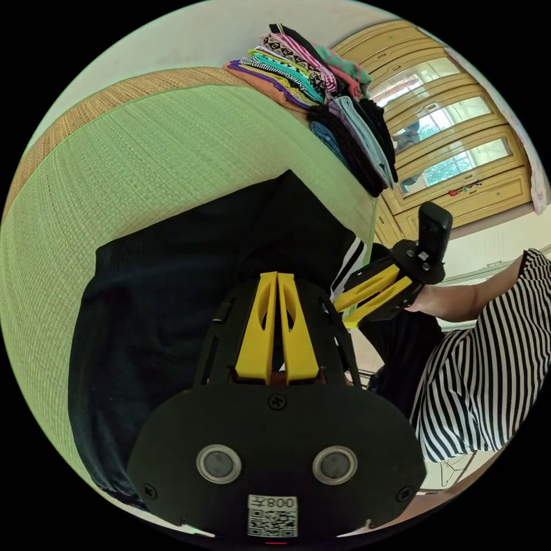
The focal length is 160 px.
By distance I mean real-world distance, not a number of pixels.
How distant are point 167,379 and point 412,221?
246.6cm

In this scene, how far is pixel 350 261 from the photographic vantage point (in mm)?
420

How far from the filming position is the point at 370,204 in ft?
2.171

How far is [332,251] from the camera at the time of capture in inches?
15.44

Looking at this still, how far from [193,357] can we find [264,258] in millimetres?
202

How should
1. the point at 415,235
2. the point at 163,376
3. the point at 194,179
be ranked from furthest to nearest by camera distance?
the point at 415,235 > the point at 194,179 > the point at 163,376

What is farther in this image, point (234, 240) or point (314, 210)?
point (314, 210)

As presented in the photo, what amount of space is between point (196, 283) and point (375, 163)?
0.892 m

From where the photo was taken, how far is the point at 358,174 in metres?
0.639

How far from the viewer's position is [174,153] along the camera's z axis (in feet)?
0.766

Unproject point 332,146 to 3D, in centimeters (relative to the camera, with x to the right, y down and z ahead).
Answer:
(25.2, -63.6, 58.3)

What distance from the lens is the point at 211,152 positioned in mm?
282

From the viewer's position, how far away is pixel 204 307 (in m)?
0.220

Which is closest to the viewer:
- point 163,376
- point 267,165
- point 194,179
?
point 163,376

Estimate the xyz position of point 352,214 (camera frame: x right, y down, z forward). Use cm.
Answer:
(26.8, -23.7, 52.4)

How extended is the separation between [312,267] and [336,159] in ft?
2.066

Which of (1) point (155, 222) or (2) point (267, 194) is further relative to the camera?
(2) point (267, 194)

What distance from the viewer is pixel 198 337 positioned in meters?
0.208

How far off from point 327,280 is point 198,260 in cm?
26.8

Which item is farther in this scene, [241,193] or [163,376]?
[241,193]

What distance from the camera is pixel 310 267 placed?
0.340 meters

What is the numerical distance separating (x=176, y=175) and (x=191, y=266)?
195mm

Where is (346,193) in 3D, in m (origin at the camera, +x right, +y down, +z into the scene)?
(0.265, -0.342, 0.548)
